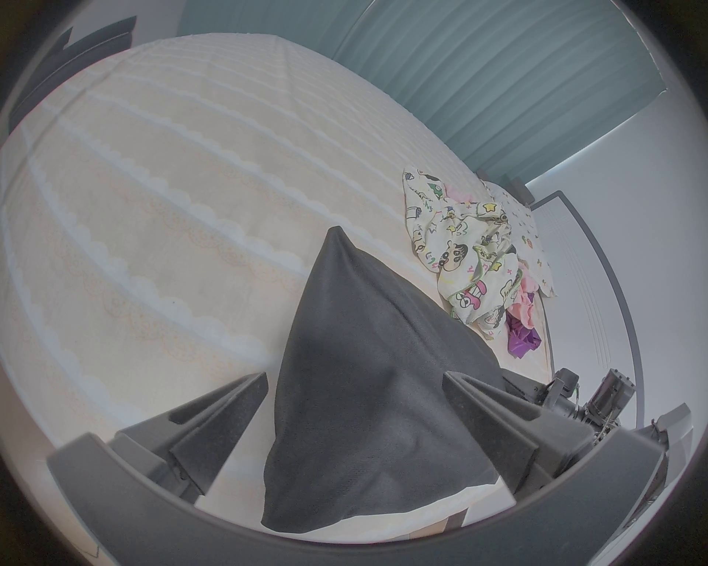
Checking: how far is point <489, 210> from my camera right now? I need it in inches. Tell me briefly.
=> Relative to the camera, point <489, 210> sits at a depth of 10.7 inches.
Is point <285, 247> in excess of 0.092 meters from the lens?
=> yes
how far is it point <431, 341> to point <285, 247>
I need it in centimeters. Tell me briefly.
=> The distance separating point <431, 341> and point <285, 247> is roughly 16.2 centimeters.
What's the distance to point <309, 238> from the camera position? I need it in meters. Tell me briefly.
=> The range from the camera to point <309, 238> is 0.176 meters.
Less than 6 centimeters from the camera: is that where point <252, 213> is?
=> no
